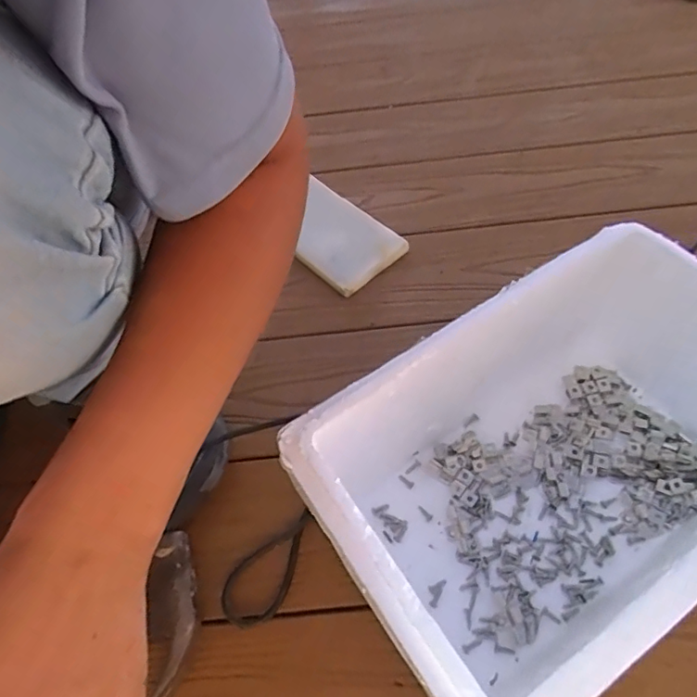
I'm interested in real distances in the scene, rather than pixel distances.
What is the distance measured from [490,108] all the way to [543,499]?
1.935 feet

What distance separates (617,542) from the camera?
0.411m

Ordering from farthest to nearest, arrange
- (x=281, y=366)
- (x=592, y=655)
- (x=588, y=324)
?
(x=281, y=366) → (x=588, y=324) → (x=592, y=655)

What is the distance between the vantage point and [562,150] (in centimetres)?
72.6

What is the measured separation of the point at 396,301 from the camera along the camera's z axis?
600mm

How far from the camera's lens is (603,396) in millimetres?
479

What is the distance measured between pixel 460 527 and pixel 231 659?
8.37 inches

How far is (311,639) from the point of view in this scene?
16.42 inches

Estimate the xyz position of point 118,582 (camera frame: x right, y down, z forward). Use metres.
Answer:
(-0.100, 0.103, 0.231)

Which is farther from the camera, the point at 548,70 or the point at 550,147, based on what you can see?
the point at 548,70

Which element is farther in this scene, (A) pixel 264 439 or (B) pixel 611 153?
(B) pixel 611 153

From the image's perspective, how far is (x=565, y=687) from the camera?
0.803 ft

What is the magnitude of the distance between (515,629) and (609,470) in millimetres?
158

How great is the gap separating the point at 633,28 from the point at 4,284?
1032mm

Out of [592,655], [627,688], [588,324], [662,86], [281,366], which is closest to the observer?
[592,655]

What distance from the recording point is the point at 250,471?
19.83 inches

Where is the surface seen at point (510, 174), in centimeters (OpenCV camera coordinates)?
(22.1, -23.4, 70.5)

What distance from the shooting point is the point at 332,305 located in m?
0.612

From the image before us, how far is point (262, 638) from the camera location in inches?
16.60

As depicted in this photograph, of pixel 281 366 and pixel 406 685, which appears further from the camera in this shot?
pixel 281 366

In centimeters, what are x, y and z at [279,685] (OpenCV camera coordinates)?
(-5.3, 26.5, 40.3)

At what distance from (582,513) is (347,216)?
0.431 meters

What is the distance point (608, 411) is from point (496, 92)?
558mm
